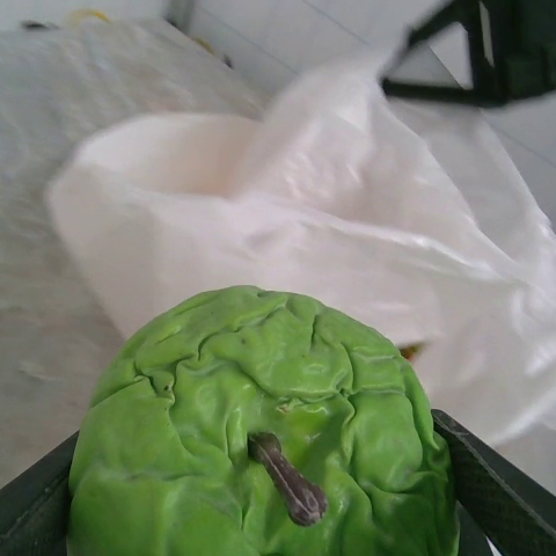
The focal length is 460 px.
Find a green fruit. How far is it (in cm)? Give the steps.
Pixel: (243, 361)
Edge pixels: (83, 421), (431, 421)
Size in the image = 431 - 83 = 348 px
Actual size ≈ 6.2 cm
Distance = focal length * actual size / size in the image = 460 * 6.2 / 348 = 8.2 cm
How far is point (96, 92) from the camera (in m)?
0.511
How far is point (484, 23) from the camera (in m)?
0.219
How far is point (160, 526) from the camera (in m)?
0.061
